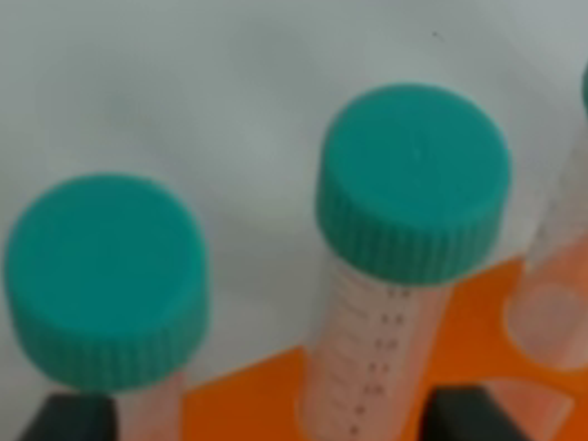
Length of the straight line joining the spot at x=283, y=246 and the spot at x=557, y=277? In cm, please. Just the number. 9.0
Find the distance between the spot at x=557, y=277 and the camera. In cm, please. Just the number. 18.9
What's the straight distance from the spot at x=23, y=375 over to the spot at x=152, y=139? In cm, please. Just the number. 6.1
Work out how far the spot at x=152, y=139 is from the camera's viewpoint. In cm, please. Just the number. 28.4
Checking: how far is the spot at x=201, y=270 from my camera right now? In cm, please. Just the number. 13.4
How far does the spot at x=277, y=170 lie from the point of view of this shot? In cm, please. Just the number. 28.2
